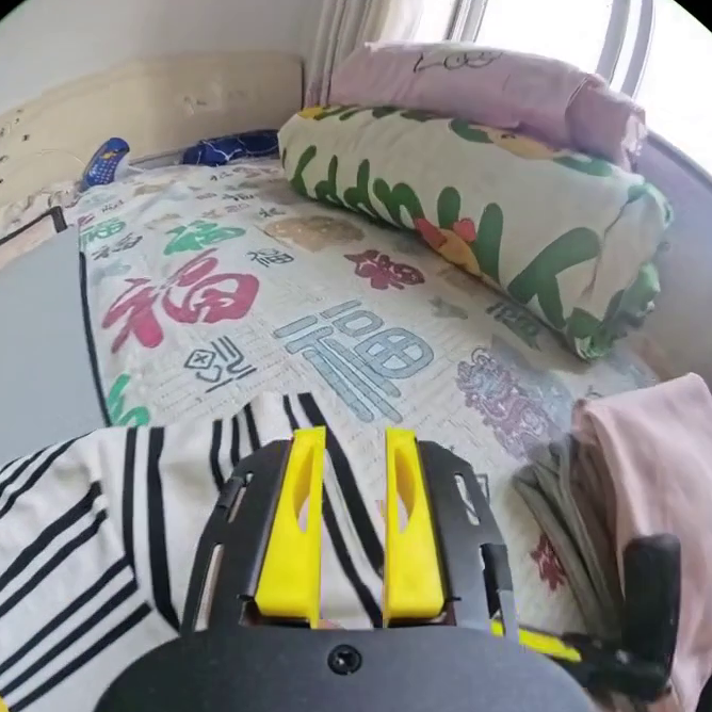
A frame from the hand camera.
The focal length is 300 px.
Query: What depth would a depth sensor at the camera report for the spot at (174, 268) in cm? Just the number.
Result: 49.3
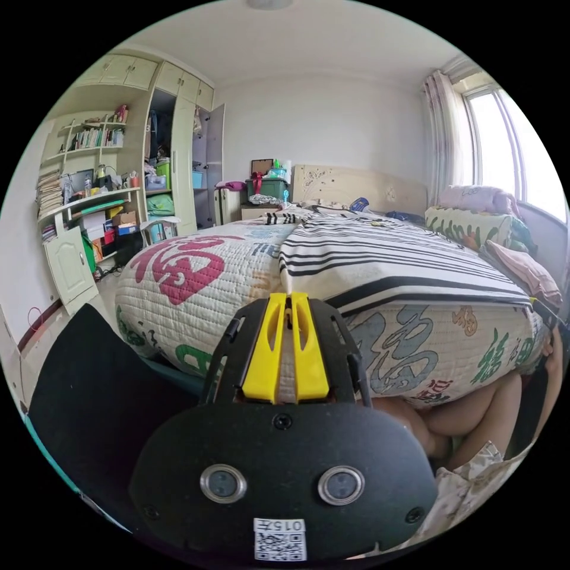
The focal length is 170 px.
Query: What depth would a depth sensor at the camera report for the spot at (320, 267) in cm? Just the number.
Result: 26.8
